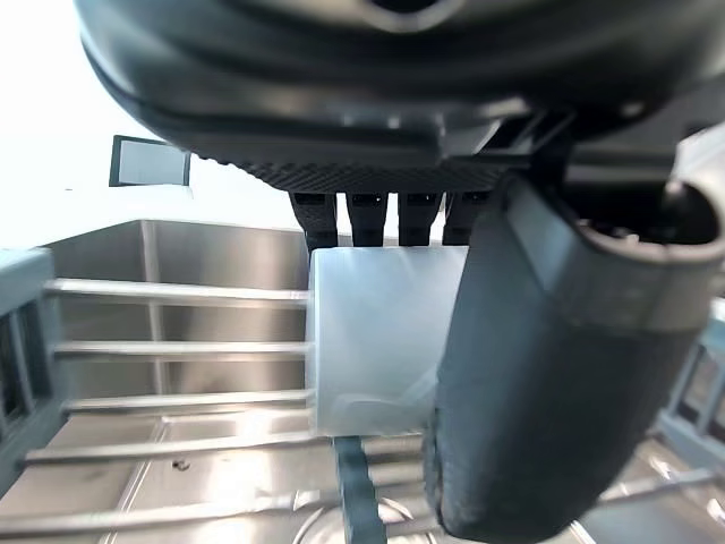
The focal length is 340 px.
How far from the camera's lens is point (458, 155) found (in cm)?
5.9

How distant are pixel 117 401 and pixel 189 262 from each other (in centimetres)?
17.3

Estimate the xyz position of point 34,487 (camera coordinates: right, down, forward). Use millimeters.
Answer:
(-162, 94, 151)

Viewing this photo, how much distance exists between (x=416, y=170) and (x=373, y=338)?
4.8 centimetres

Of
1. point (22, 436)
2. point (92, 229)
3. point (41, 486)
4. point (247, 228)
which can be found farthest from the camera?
point (247, 228)

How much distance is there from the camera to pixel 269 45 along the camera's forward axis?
4.0 cm

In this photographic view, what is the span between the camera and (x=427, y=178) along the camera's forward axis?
0.07 meters

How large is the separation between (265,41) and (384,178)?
1.44 inches

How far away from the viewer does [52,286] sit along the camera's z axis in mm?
144

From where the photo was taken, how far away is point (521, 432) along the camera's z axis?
55 millimetres

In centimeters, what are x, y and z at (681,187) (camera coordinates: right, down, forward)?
(4.1, -1.4, 4.6)

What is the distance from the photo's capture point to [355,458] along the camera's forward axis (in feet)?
0.33

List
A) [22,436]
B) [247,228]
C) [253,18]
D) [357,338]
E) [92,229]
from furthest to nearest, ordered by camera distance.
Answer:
[247,228], [92,229], [22,436], [357,338], [253,18]

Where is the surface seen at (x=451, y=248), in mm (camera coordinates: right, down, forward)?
(22, -12, 105)

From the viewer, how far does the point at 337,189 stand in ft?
0.27

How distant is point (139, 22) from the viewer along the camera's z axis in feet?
0.13

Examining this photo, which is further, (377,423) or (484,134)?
(377,423)

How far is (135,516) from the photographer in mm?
78

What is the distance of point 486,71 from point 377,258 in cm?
6.5

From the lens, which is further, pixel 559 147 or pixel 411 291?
pixel 411 291

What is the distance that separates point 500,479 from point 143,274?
31.3cm

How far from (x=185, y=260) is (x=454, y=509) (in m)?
0.31

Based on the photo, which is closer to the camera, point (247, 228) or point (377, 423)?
point (377, 423)
